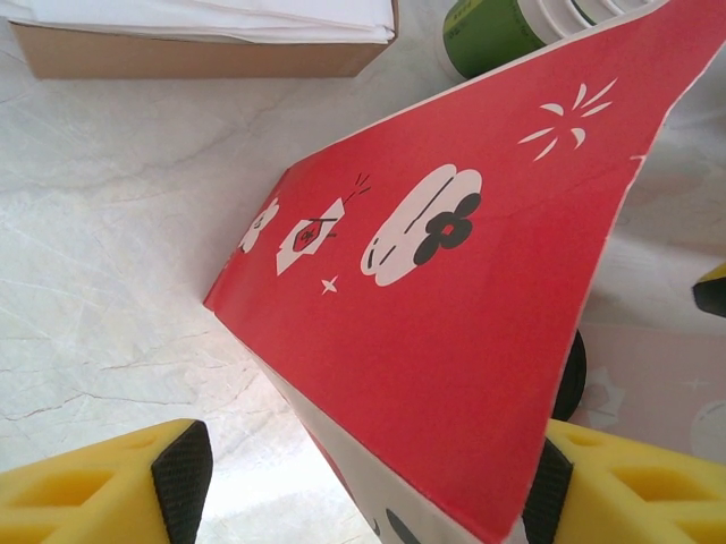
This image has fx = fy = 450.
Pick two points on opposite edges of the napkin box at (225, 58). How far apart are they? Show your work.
Physical size ≈ 19.6 cm
Edges: (23, 50), (367, 64)
Size in pixels = √((367 − 23)² + (64 − 50)²) = 344 px
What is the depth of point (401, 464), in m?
0.060
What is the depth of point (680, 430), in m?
0.216
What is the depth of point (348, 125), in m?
0.331
